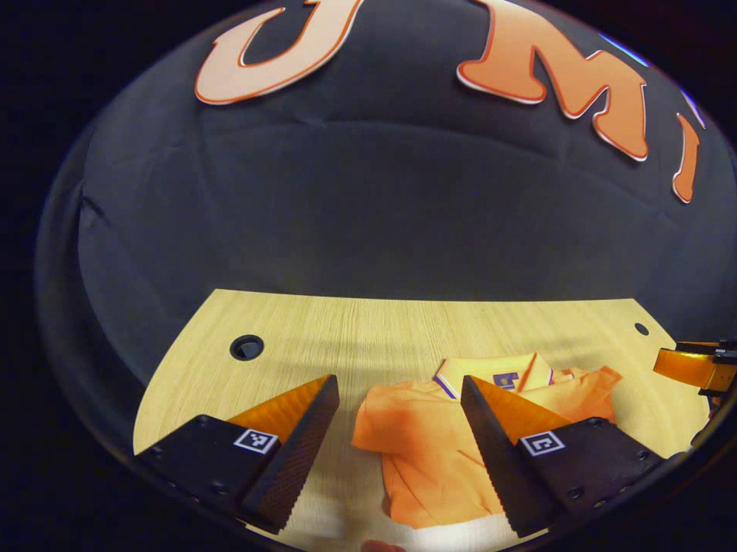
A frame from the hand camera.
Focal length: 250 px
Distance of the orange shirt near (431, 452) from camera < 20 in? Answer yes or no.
yes
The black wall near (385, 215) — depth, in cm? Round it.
33 cm
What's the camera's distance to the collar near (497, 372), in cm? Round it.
29 cm
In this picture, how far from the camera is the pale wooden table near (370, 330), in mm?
362 mm
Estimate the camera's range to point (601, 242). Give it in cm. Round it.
29 cm
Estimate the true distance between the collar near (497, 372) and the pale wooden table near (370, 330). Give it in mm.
201 mm
